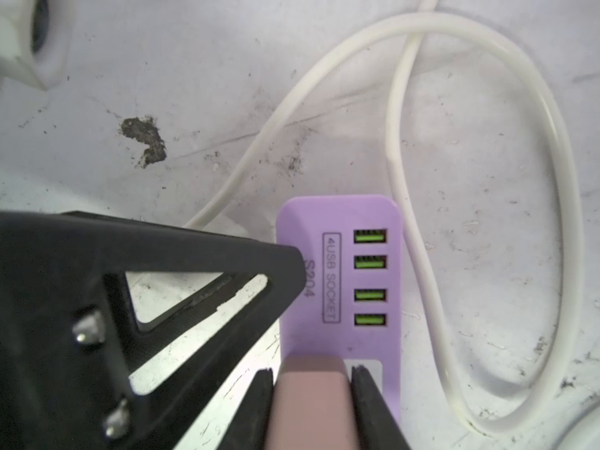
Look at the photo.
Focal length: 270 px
With a reach of 1.2 centimetres from the fingertips, would the gripper be able to touch the pink plug without moving the arm?
(1) Yes (2) No
2
quick depth q: does the pink plug need to go farther from the cam or closer to the cam to get to the purple power strip?
(1) closer (2) farther
2
Tell me whether the purple power strip needs to go down or up in the image to reach the pink plug.
(1) up (2) down
2
